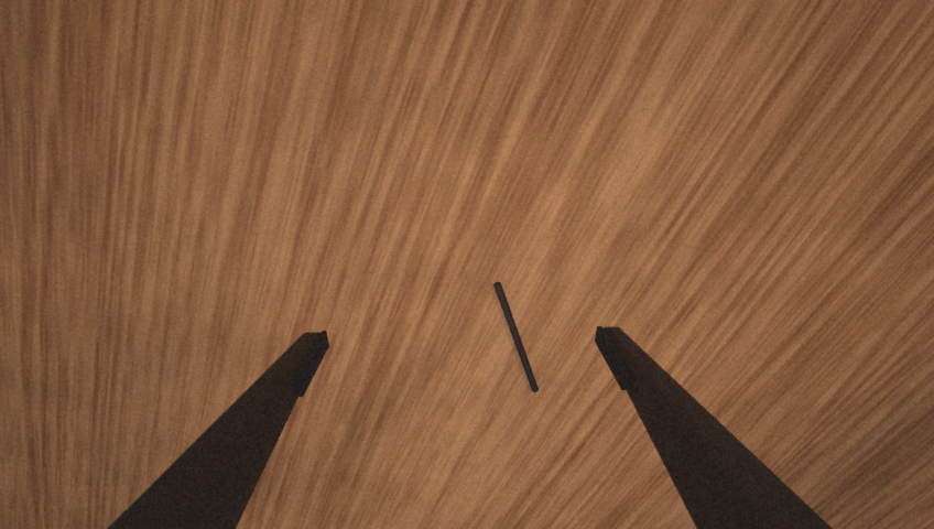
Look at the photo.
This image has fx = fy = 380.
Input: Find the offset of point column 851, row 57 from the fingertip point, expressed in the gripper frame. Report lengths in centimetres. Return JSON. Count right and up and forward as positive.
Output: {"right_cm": 17.2, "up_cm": 8.4, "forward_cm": 8.7}
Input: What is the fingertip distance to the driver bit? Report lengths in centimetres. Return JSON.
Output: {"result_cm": 10.7}
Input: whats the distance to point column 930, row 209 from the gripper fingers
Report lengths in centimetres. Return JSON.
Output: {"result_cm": 25.4}
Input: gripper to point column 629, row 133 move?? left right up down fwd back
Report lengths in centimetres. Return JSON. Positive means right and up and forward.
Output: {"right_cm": 8.0, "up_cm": 5.2, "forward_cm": 8.8}
